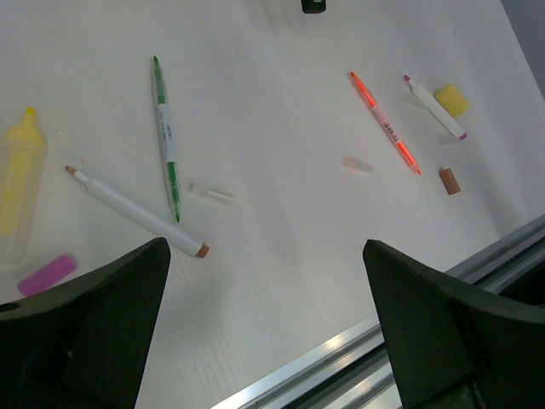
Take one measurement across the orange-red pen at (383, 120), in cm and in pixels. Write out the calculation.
Actual span ≈ 13.6 cm
Edges: (351, 72), (419, 174)
Span in the image = √((419 − 351)² + (174 − 72)²) = 123 px
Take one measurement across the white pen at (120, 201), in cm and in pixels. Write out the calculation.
Actual span ≈ 11.1 cm
Edges: (66, 168), (206, 253)
Span in the image = √((206 − 66)² + (253 − 168)²) = 164 px
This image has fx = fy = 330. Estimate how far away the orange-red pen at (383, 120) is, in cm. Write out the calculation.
Depth = focal length × actual span ÷ span in the image = 330 × 13.6 ÷ 123 = 36.5 cm
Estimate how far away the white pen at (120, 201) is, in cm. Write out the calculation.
Depth = focal length × actual span ÷ span in the image = 330 × 11.1 ÷ 164 = 22.3 cm
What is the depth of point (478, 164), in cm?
43.2
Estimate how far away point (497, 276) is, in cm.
40.1
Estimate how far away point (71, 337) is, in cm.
7.8
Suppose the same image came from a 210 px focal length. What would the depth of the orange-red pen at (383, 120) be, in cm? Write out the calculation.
Depth = focal length × actual span ÷ span in the image = 210 × 13.6 ÷ 123 = 23.2 cm
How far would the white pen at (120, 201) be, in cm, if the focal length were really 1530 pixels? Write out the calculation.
Depth = focal length × actual span ÷ span in the image = 1530 × 11.1 ÷ 164 = 103.6 cm
